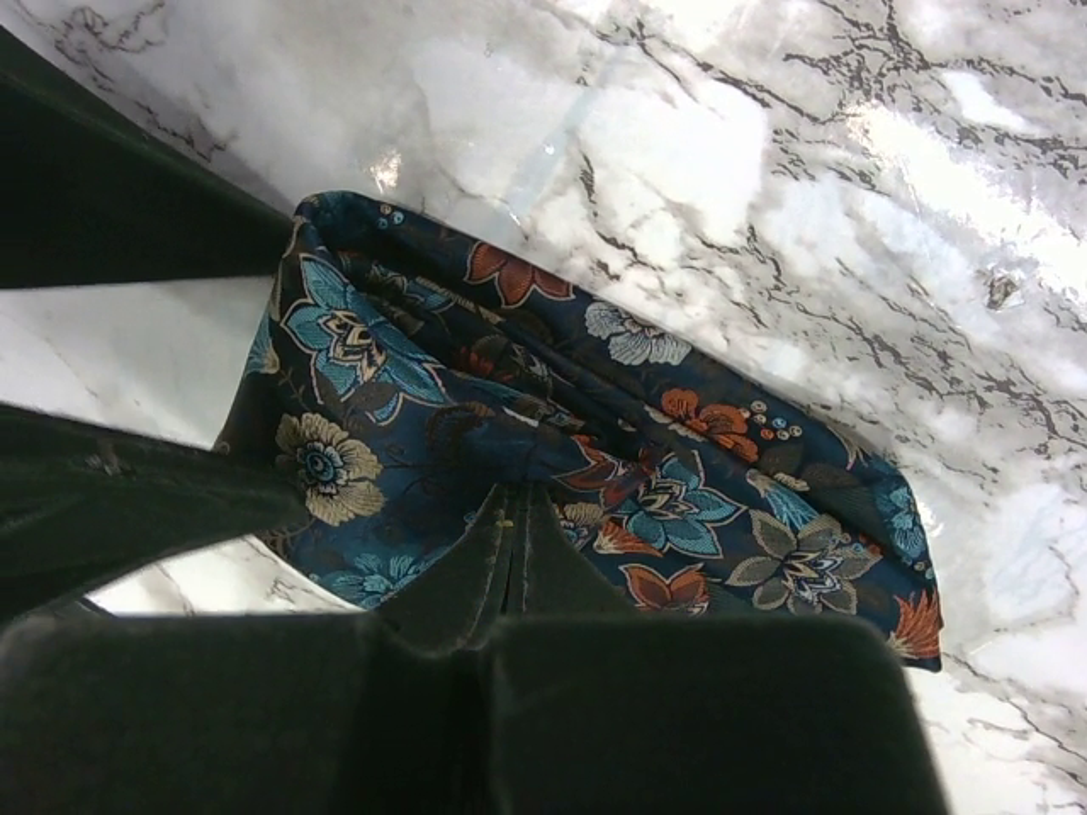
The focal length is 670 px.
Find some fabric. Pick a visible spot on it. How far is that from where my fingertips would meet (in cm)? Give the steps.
Where the fingertips would meet: at (520, 499), depth ≈ 14.9 cm
Fabric: at (425, 369), depth ≈ 13.8 cm
Forward = object depth - fingertip depth = 13.8 - 14.9 = -1.1 cm
Right of the fingertips ≈ -1.9 cm
Down from the fingertips ≈ -2.8 cm
Total distance = sqrt(forward^2 + right^2 + down^2) = sqrt((-1.1)^2 + (-1.9)^2 + (-2.8)^2) = 3.6 cm
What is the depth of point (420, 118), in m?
0.153
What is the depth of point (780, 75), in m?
0.133
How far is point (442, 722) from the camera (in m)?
0.051
